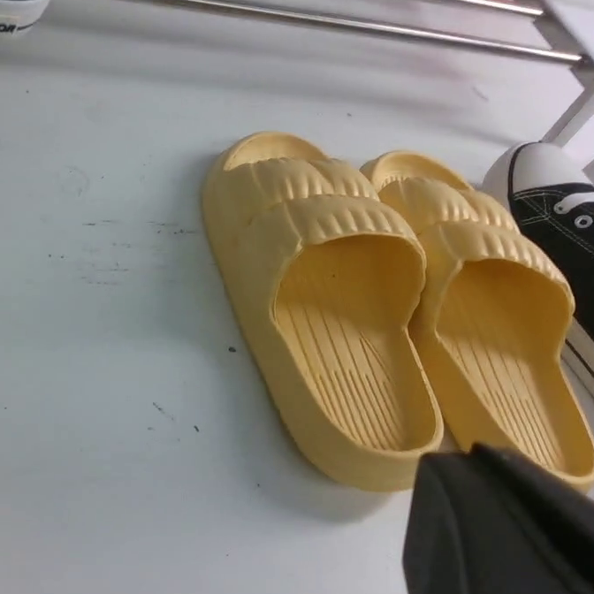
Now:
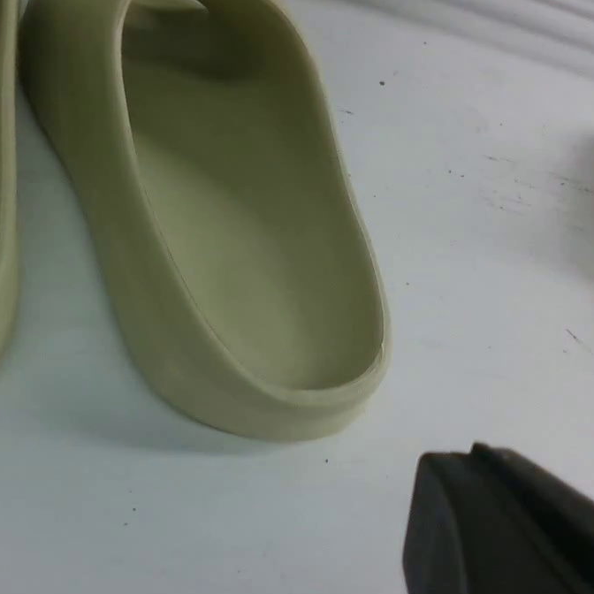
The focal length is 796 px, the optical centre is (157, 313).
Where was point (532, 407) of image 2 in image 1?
[118, 506]
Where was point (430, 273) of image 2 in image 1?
[27, 388]
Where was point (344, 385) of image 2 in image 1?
out of view
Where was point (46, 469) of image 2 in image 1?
out of view
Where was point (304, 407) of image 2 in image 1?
out of view
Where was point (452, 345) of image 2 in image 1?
[46, 465]
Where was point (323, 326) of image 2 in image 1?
out of view
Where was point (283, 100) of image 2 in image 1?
out of view
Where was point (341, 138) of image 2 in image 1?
out of view
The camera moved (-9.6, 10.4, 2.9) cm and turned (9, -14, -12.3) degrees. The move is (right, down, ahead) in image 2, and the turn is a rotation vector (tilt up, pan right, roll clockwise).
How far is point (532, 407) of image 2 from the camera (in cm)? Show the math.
Match in image 1: (118, 506)
Lens distortion: small
With the camera's turn undone = (118, 506) rotated by (-9, 14, 12.3) degrees = (259, 655)
Shift in x = 259 - 532 = -273 px
Pixels from centre = 259 - 157 = 102 px
Depth = (focal length × move right - pixels from centre × move ahead) / shift = (796 × (-9.6) - 102 × 2.9) / (-273) = (-7641.6 - 295.8) / (-273) = -7937.4 / (-273) = 29.1 cm
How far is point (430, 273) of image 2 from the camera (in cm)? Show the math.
Match in image 1: (27, 388)
Lens distortion: small
With the camera's turn undone = (27, 388) rotated by (-9, 14, 12.3) degrees = (194, 506)
Shift in x = 194 - 430 = -236 px
Pixels from centre = 194 - 157 = 37 px
Depth = (focal length × move right - pixels from centre × move ahead) / shift = (796 × (-9.6) - 37 × 2.9) / (-236) = (-7641.6 - 107.3) / (-236) = -7748.9 / (-236) = 32.8 cm
